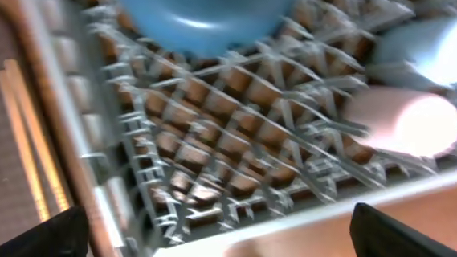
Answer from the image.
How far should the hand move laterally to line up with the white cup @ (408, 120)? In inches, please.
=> right by 6.7
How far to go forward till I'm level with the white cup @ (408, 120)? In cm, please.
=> 14.8
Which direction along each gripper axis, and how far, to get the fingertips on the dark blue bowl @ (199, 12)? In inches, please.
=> left by 0.8, up by 2.8 and forward by 7.1
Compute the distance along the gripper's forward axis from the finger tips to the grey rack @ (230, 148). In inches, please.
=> 9.1
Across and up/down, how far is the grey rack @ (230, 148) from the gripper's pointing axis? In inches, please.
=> right by 0.5 and down by 3.6
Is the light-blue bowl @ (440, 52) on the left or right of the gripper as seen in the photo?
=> right
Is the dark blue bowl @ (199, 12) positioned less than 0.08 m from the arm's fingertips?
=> no
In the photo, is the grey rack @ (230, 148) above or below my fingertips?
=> above
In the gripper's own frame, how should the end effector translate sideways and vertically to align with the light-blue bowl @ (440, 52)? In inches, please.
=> right by 7.6 and up by 1.6
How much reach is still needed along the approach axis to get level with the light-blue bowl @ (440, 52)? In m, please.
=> 0.167
